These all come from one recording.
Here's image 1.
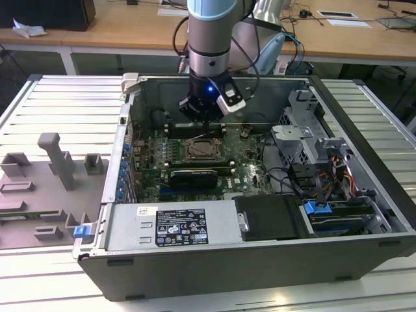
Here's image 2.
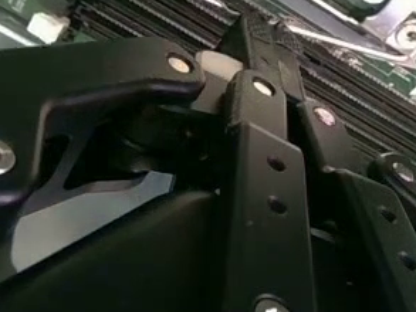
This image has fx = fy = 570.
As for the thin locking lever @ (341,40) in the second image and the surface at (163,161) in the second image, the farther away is the thin locking lever @ (341,40) in the second image.
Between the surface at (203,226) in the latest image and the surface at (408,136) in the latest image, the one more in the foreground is the surface at (203,226) in the latest image.
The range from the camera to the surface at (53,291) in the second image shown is 65 mm.
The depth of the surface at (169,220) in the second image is 82 mm.
